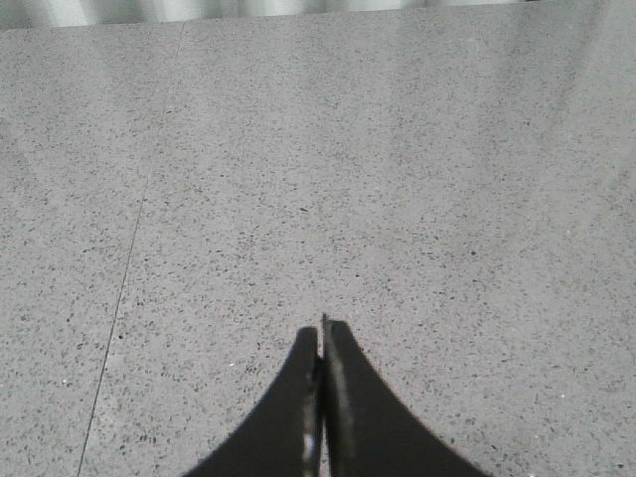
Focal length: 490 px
- depth reading for the spot at (x=127, y=446) (mm): 251
- lens-to-spot at (x=278, y=222) distance (mm): 364
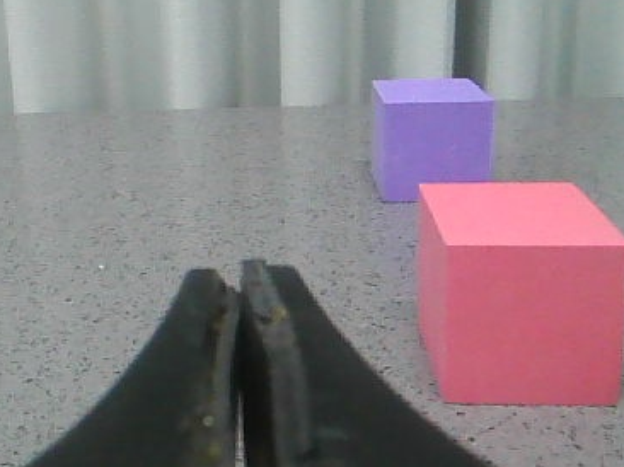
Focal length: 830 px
- depth reading for the spot at (x=459, y=312) (mm): 296
- lens-to-spot at (x=599, y=106) distance (mm): 693
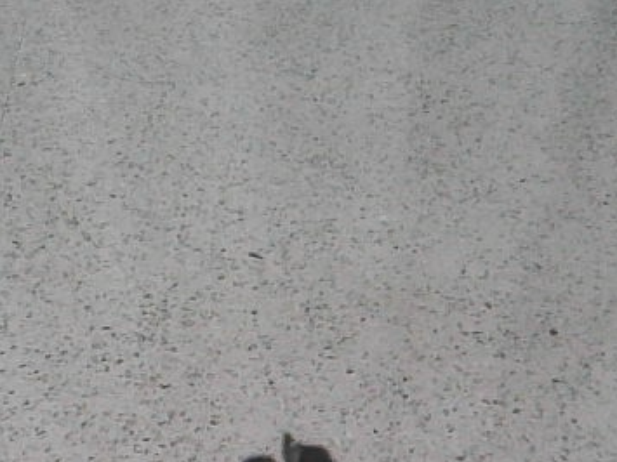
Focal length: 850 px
- depth reading for the spot at (x=517, y=165) (mm): 422
- lens-to-spot at (x=475, y=461) distance (mm): 297
